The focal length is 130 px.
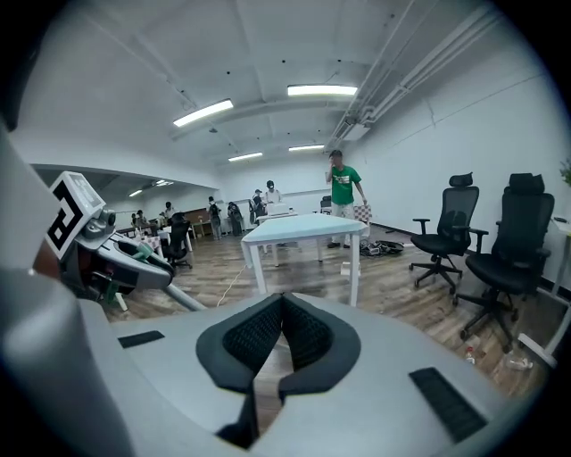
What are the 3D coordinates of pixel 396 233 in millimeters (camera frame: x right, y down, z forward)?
(2829, 169, 2759)

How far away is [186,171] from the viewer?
12.155 feet

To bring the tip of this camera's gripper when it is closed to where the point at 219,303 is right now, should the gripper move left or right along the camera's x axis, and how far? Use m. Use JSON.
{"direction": "left", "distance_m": 0.672}

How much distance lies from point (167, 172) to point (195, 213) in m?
2.954

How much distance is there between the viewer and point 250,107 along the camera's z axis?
262.3 centimetres

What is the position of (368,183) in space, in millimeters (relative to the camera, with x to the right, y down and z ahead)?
(2837, -1436, 3928)

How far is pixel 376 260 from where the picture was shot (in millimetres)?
1741

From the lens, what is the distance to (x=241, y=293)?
1.451 metres

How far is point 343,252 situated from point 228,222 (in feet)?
17.172

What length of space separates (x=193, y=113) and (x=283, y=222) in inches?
102.71

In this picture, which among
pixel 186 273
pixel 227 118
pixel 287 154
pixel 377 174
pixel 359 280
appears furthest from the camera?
pixel 287 154

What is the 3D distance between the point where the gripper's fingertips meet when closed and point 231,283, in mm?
1871

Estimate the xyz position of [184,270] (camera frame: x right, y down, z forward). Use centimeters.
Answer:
(-187.9, 84.7, 217.5)

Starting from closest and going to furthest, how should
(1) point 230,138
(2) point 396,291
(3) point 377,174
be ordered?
(2) point 396,291
(3) point 377,174
(1) point 230,138

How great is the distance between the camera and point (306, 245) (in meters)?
2.988

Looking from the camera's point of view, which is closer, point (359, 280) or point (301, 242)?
point (359, 280)

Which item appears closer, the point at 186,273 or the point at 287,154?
the point at 186,273

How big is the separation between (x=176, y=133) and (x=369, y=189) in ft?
20.262

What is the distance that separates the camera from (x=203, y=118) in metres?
2.658

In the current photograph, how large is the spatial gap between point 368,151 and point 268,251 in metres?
4.209

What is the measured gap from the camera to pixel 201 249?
145.29 inches

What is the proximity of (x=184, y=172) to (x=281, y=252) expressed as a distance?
3939mm

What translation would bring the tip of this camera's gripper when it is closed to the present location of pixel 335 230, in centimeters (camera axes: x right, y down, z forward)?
(34.8, -2.6, 73.6)

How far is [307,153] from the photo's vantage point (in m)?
5.452

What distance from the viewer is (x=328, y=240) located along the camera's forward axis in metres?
3.136

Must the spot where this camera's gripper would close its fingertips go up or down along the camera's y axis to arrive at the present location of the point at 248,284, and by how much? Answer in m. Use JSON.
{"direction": "down", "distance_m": 0.694}
